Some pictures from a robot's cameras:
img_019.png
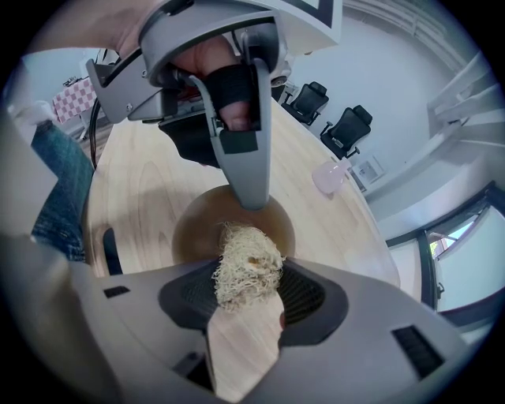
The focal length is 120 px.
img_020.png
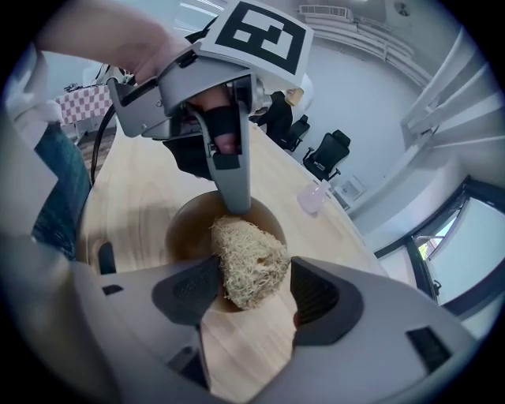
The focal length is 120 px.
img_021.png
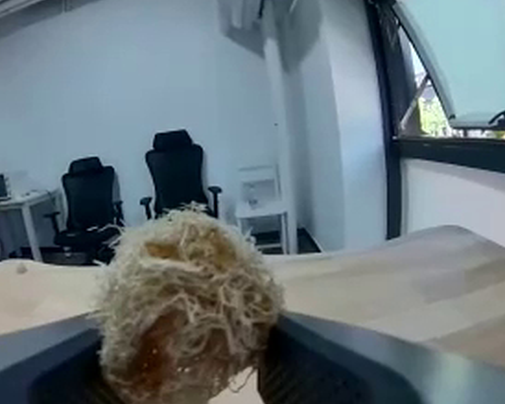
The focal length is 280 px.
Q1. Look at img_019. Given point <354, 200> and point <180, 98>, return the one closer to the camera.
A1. Point <180, 98>

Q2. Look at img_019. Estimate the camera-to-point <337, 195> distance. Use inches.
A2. 11.9 inches

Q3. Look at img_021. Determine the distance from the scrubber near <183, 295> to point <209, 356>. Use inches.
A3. 0.8 inches

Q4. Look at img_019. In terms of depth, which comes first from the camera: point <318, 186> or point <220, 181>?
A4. Point <220, 181>

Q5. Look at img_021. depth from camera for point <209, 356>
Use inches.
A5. 3.1 inches

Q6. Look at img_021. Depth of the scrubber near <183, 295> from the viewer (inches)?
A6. 3.1 inches

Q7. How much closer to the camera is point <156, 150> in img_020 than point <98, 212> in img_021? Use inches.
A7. 80.8 inches

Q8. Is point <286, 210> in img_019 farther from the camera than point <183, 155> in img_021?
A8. No

